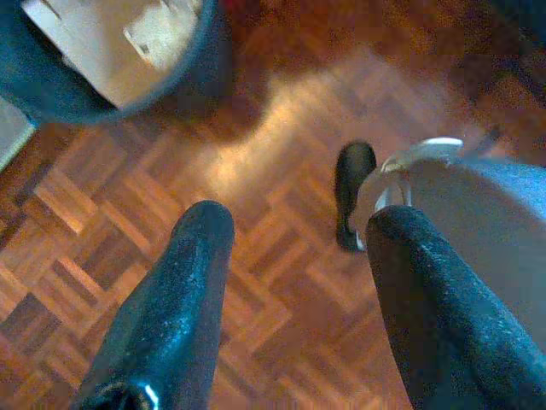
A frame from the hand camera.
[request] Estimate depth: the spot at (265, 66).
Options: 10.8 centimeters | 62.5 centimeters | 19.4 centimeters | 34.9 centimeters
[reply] 62.5 centimeters
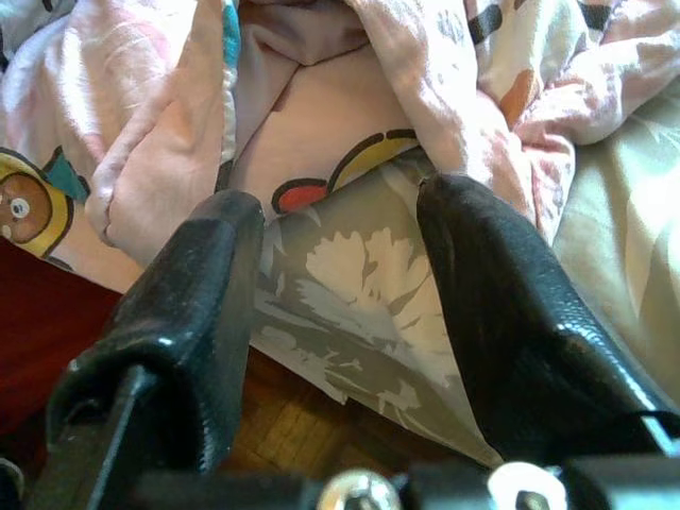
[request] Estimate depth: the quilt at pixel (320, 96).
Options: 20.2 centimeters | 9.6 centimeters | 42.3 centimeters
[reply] 20.2 centimeters
